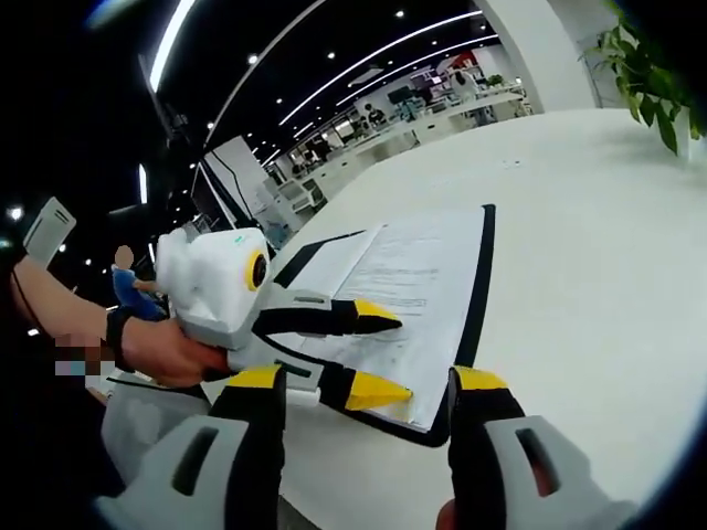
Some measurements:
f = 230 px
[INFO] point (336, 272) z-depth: 38.6 centimetres.
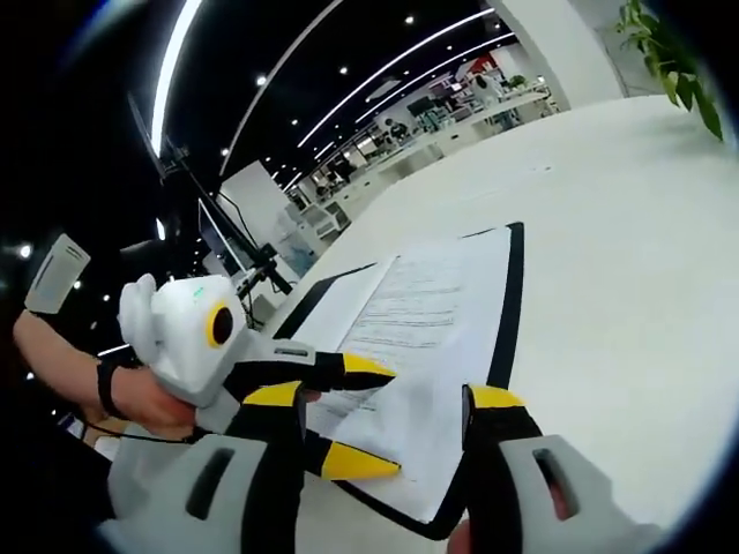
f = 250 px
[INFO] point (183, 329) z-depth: 9.7 centimetres.
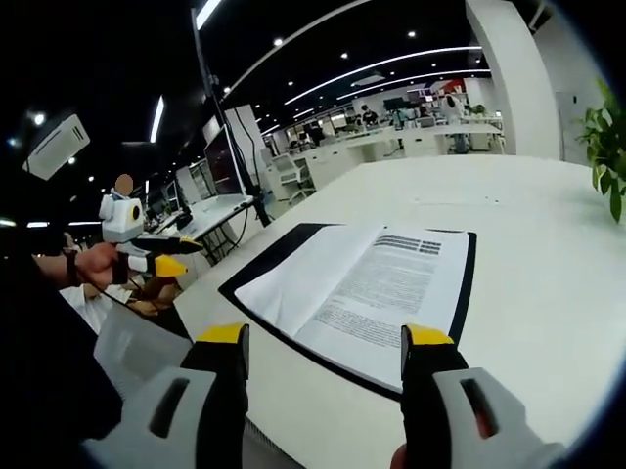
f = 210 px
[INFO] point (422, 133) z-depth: 202.7 centimetres.
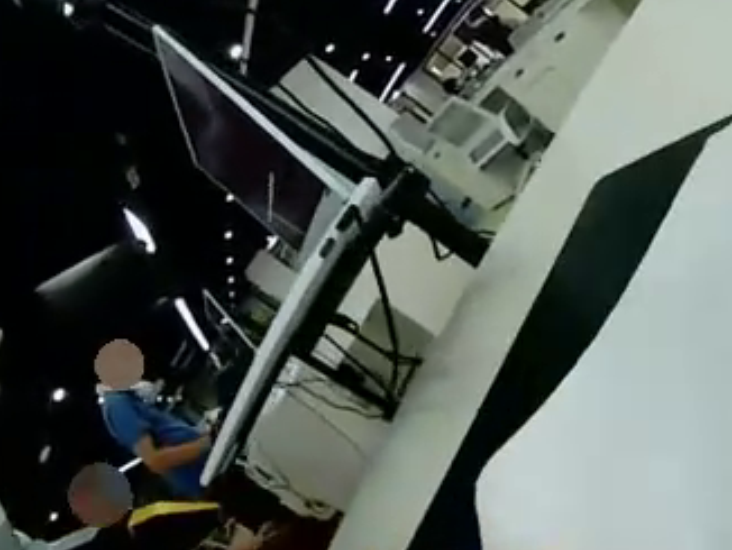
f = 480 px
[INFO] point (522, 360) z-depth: 25.0 centimetres.
